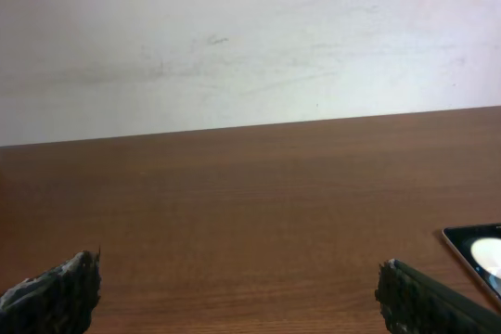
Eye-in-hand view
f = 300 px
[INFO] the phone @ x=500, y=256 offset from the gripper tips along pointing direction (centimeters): 15
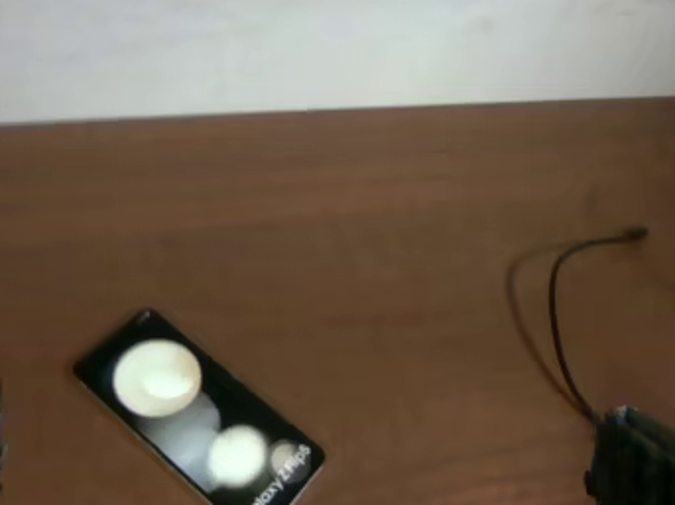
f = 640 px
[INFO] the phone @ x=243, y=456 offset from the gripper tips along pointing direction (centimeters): 22
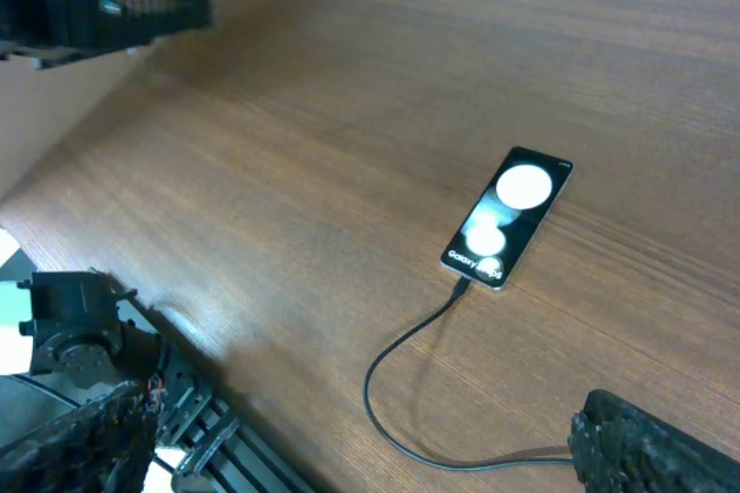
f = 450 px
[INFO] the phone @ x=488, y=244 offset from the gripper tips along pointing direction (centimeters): 34
